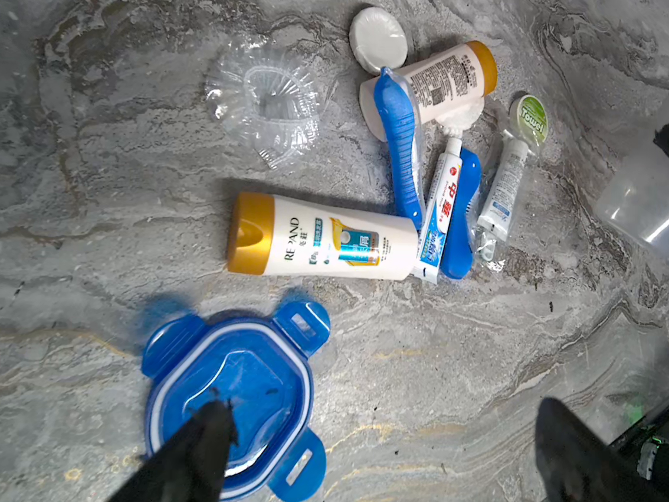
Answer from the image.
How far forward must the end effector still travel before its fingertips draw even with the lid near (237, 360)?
Around 9.6 centimetres to go.
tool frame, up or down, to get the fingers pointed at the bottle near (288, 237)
It's down in the gripper's frame.
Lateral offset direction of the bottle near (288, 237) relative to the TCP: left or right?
Left for the bottle near (288, 237).
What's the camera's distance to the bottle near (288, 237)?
I'd estimate 22.1 centimetres.
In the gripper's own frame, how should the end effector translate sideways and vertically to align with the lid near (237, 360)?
Move 8.1 centimetres left and 8.5 centimetres down.
